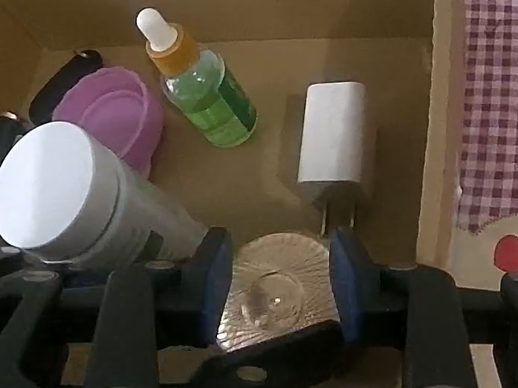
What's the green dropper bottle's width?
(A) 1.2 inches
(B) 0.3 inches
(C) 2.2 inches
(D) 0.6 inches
A
